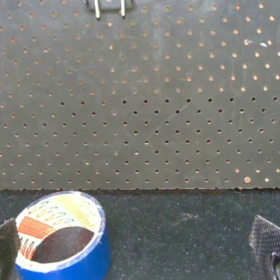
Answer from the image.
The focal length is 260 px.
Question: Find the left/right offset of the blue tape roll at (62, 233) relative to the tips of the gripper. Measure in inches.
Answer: 3.2 in to the left

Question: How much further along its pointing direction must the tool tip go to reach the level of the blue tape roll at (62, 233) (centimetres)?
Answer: about 12.4 cm

